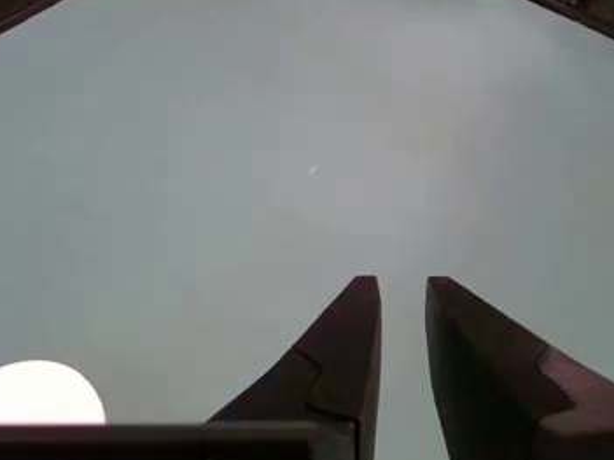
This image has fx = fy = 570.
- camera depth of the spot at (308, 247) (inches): 12.6
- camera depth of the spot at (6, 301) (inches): 10.7
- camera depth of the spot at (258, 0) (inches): 17.9
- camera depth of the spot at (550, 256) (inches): 13.7
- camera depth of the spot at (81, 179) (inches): 12.6
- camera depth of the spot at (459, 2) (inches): 20.4
